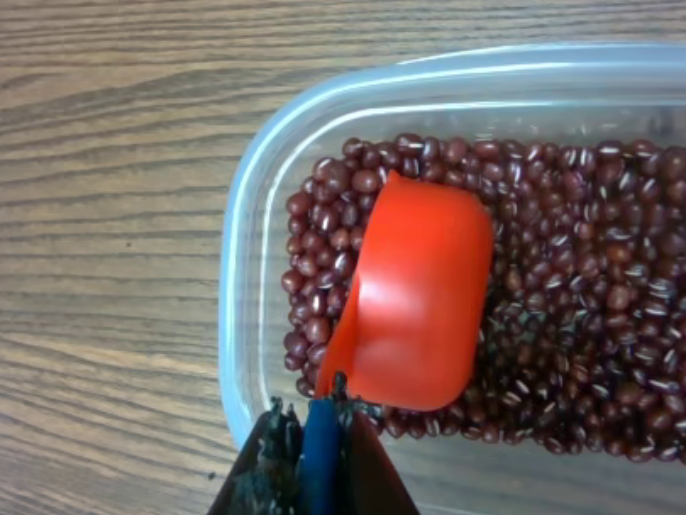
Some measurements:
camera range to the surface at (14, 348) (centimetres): 25
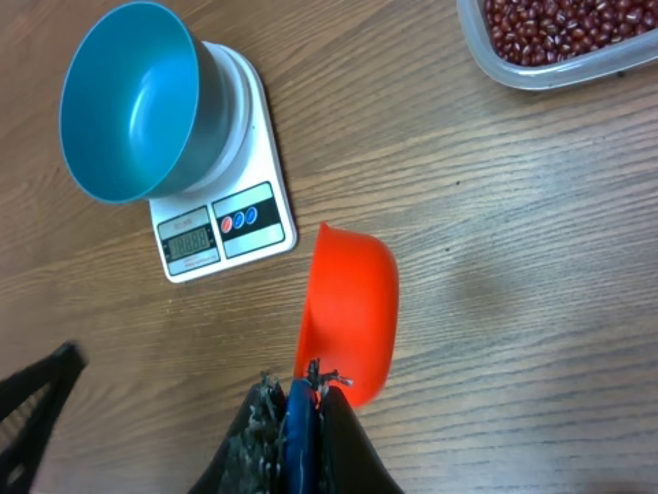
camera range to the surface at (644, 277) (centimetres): 29
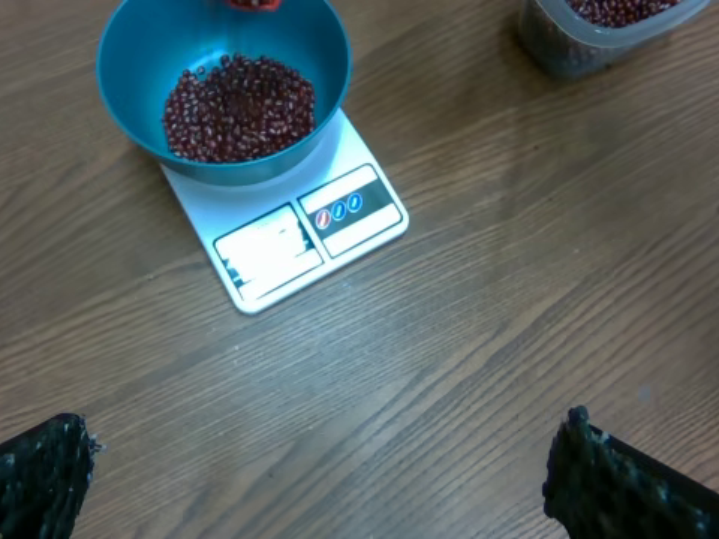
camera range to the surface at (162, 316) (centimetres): 36
